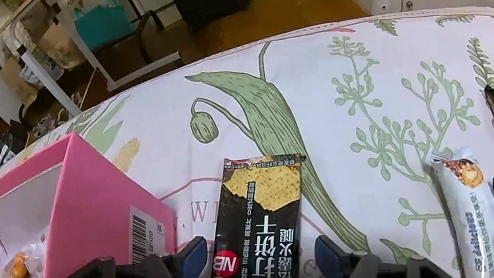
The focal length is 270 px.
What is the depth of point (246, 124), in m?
0.217
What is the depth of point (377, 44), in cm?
23.1
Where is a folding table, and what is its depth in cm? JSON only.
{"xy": [81, 45], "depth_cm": 81.2}
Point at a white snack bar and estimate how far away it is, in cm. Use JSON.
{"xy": [472, 230], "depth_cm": 11.9}
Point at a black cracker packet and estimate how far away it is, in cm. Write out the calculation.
Location: (260, 223)
Edges: (215, 232), (299, 235)
Size in pixels = √((299 - 215)² + (235 - 232)²) = 84 px
Real size ≈ 5.3 cm
Distance from the camera = focal length · real size / size in pixels = 270 · 5.3 / 84 = 17.0 cm
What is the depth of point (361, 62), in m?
0.222
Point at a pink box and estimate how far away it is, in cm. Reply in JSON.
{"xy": [109, 209], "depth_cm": 11.8}
